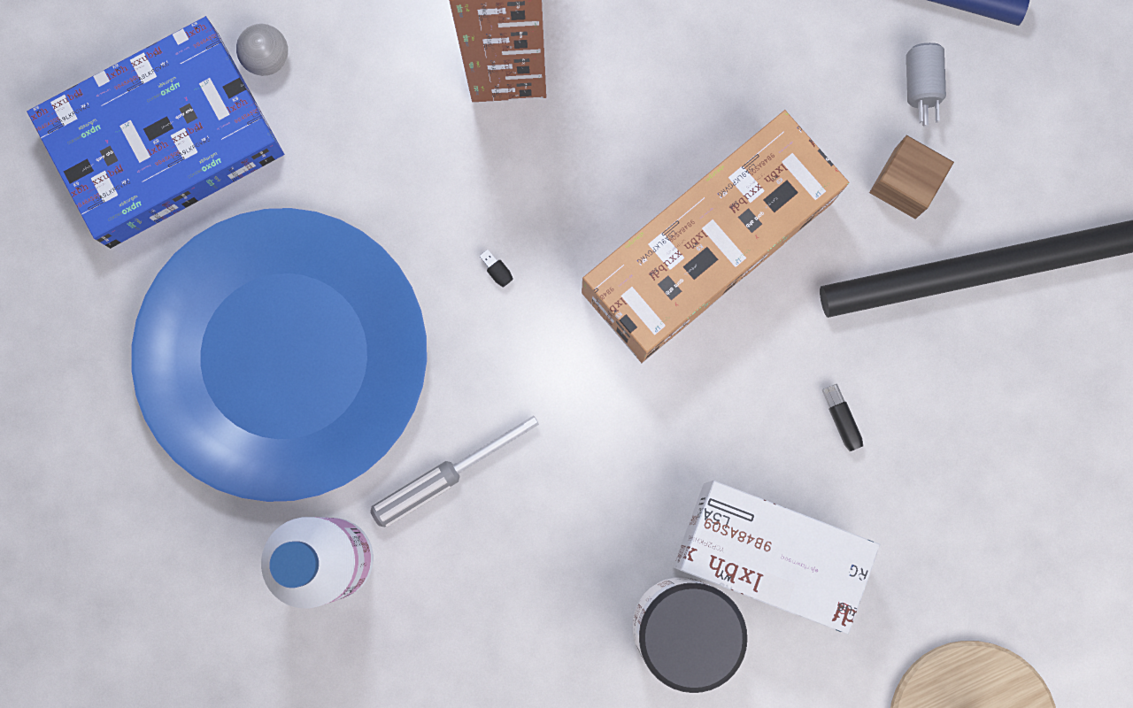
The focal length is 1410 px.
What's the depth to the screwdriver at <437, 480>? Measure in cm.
106.1 cm
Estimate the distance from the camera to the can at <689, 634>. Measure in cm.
95.8 cm
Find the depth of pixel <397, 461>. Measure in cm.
108.2 cm
